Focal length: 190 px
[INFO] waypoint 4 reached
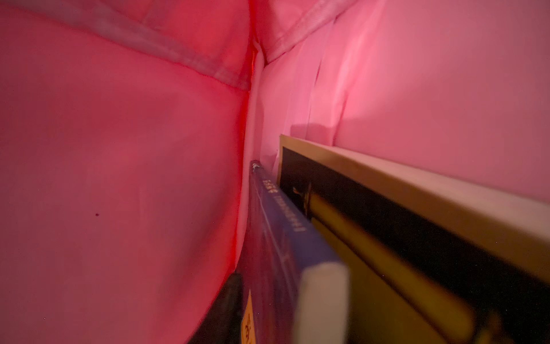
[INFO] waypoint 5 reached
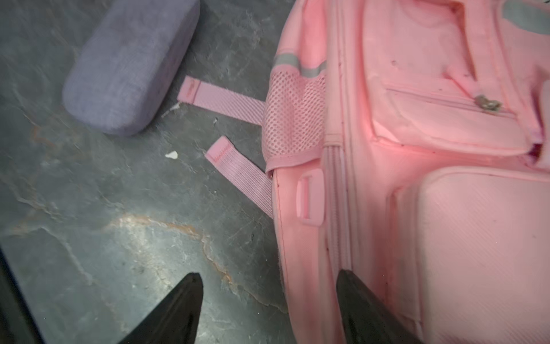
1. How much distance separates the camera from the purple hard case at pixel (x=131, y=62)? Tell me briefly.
Looking through the camera, the purple hard case at pixel (x=131, y=62) is about 15.2 cm away.
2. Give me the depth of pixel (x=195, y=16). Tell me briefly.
Pixel (x=195, y=16) has a depth from the camera of 19.1 cm.
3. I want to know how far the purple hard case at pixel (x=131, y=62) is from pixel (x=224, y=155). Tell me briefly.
The Euclidean distance from the purple hard case at pixel (x=131, y=62) to pixel (x=224, y=155) measures 10.0 cm.
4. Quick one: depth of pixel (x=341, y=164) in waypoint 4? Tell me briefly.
From the lens, pixel (x=341, y=164) in waypoint 4 is about 7.7 cm away.
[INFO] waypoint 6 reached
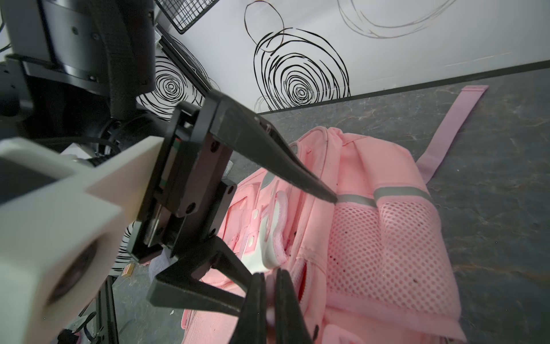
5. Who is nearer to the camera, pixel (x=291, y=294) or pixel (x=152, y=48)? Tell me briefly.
For pixel (x=291, y=294) versus pixel (x=152, y=48), closer to the camera is pixel (x=291, y=294).
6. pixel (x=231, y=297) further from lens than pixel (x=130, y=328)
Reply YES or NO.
NO
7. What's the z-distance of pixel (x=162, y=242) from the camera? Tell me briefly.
The z-distance from the camera to pixel (x=162, y=242) is 12.9 cm.
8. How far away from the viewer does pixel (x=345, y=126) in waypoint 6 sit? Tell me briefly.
The camera sees pixel (x=345, y=126) in waypoint 6 at a depth of 41.8 cm.
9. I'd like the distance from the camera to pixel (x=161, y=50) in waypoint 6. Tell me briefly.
Pixel (x=161, y=50) in waypoint 6 appears at a camera distance of 72.5 cm.
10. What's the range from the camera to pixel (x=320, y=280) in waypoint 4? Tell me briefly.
Pixel (x=320, y=280) in waypoint 4 has a depth from the camera of 4.6 cm.
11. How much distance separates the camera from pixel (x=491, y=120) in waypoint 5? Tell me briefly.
The camera is separated from pixel (x=491, y=120) in waypoint 5 by 12.9 cm.
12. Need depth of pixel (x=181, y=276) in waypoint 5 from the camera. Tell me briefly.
The range from the camera to pixel (x=181, y=276) in waypoint 5 is 15.6 cm.
